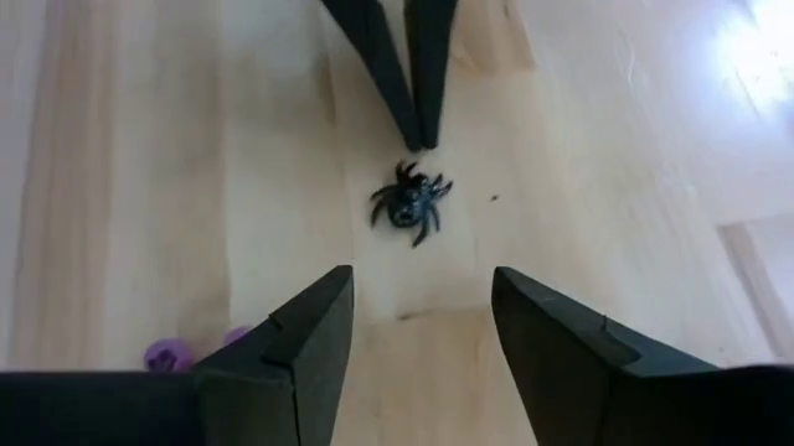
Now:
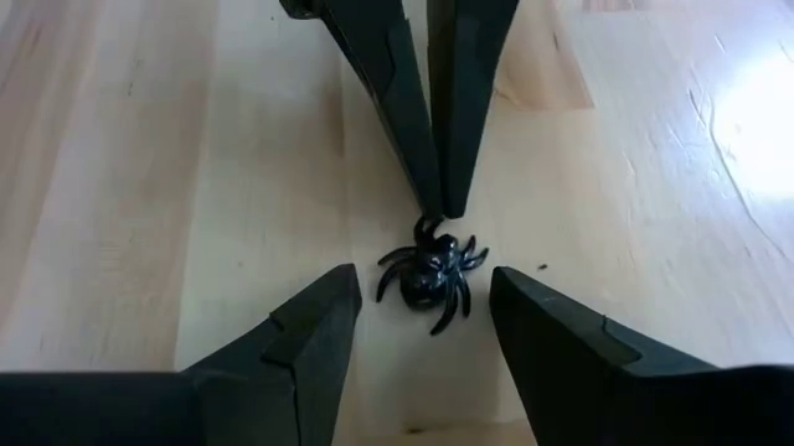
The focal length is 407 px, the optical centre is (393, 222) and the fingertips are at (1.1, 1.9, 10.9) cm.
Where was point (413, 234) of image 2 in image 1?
[395, 175]
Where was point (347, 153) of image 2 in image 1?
[338, 113]
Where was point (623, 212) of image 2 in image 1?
[557, 151]
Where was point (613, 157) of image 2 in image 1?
[551, 107]
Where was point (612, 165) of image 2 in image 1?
[550, 113]
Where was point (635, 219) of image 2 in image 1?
[566, 156]
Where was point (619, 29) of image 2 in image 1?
out of view
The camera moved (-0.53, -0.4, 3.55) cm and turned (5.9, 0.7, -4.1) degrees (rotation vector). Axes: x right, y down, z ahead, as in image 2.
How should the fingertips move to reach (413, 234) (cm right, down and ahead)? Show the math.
Match in image 1: (395, 175)
Lens distortion: small
Without the rotation = (395, 175) rotated by (-5.9, -0.7, 4.1) degrees = (392, 217)
Disparity in x = 392 - 413 = -21 px
Pixels from centre = 392 - 393 = -1 px
Depth = (focal length · move right - pixels from centre · move ahead) / disparity = (407 · (-0.53) - (-1) · 3.55) / (-21) = (-215.71 - (-3.55)) / (-21) = -212.16 / (-21) = 10.1 cm
Right of the camera = (x - centre x) · depth / focal length = (413 - 393) · 10.1 / 407 = 0.5 cm
Down from the camera = (y - centre y) · depth / focal length = (234 - 222) · 10.1 / 407 = 0.3 cm
From the fingertips = (right, down, depth) - fingertips = (0.5, 0.3, 10.1) - (1.1, 1.9, 10.9) = (-0.6, -1.6, -0.8) cm
If I closed now, would that point be between the fingertips? maybe
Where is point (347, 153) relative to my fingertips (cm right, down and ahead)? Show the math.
Match in image 1: (338, 113)
Lens distortion: small
Without the rotation = (338, 113) rotated by (-5.9, -0.7, 4.1) degrees = (341, 153)
Disparity in x = 341 - 347 = -6 px, too small to triangulate
Depth by eye ≈ 11.2 cm
Right of the camera = (x - centre x) · depth / focal length = (347 - 393) · 11.2 / 407 = -1.3 cm
Down from the camera = (y - centre y) · depth / focal length = (153 - 222) · 11.2 / 407 = -1.9 cm
From the fingertips = (right, down, depth) - fingertips = (-1.3, -1.9, 11.2) - (1.1, 1.9, 10.9) = (-2.4, -3.8, 0.3) cm
If I closed now, would that point be between the fingertips? no
